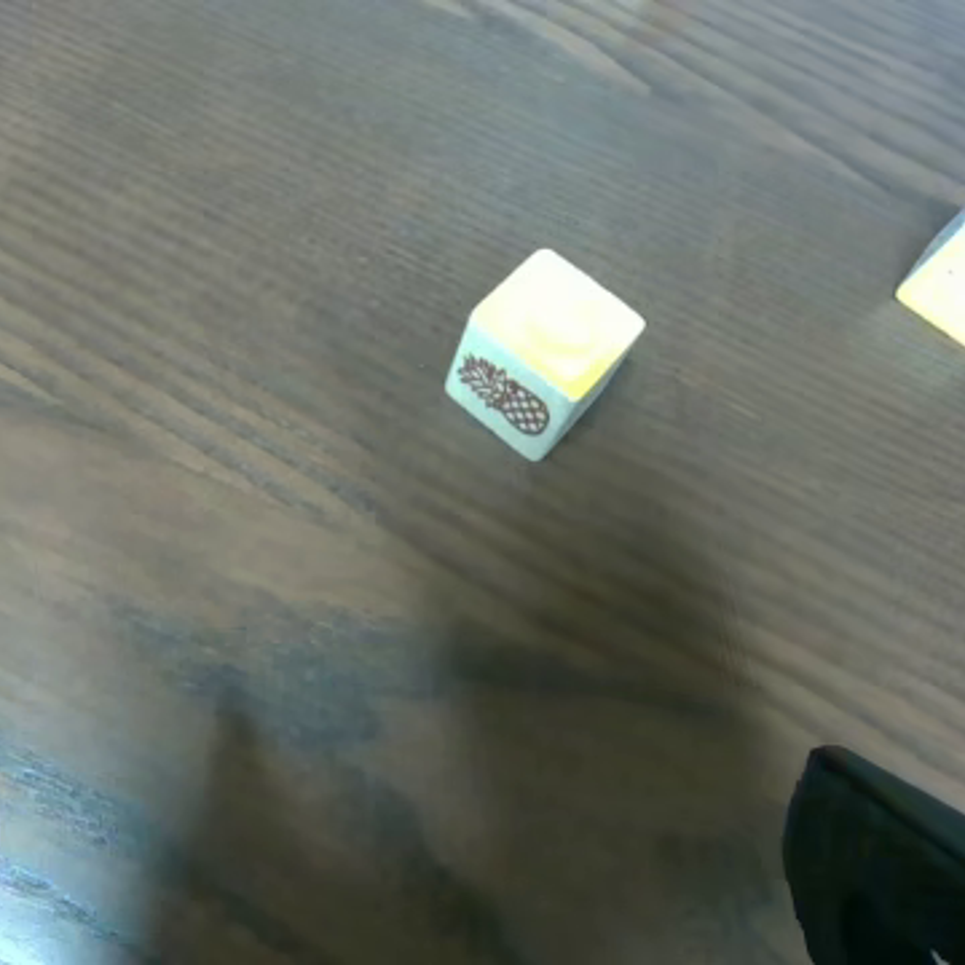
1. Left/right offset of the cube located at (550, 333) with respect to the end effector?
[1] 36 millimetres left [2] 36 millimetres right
[2] 36 millimetres right
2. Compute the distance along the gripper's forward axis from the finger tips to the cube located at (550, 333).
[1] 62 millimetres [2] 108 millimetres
[2] 108 millimetres
